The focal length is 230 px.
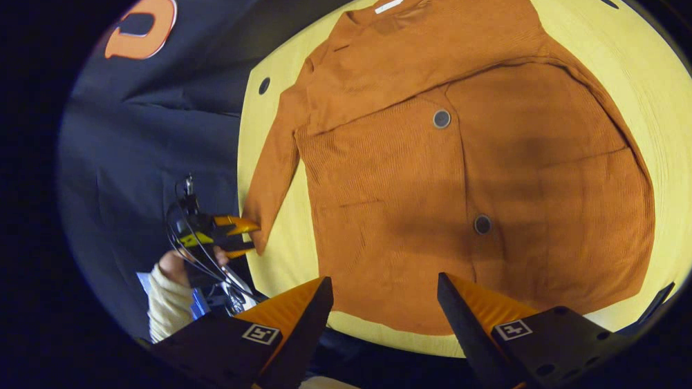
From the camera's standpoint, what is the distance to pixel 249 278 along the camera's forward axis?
2.375 feet

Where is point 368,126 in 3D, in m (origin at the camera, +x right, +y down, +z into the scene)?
(0.029, -0.105, 0.287)

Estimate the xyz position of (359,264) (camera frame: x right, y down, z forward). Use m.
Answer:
(0.016, 0.116, 0.310)

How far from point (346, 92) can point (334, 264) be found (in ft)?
1.01

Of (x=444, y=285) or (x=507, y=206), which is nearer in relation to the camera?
(x=444, y=285)

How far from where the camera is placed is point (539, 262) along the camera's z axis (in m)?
0.15

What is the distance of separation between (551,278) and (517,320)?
0.538ft

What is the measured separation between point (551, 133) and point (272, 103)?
0.56 metres

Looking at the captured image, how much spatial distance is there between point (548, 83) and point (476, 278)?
0.26 m

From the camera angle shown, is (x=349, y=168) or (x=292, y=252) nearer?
(x=349, y=168)

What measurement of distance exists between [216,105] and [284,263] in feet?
2.44

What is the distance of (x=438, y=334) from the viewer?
0.732 feet

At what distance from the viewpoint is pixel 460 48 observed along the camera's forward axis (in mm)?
183

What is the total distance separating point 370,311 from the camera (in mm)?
304

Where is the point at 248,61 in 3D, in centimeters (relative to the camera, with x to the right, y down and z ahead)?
(-33.7, -46.3, 53.7)

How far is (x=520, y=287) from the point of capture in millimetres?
161

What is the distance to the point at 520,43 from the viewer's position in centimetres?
13.0

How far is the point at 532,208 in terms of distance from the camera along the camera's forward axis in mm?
157

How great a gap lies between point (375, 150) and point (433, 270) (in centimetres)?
18.6

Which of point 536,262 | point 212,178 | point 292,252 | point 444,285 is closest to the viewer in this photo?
point 444,285

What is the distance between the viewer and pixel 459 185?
0.654ft

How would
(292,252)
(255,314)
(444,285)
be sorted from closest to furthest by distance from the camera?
(255,314) → (444,285) → (292,252)

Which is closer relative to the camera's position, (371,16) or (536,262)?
(536,262)
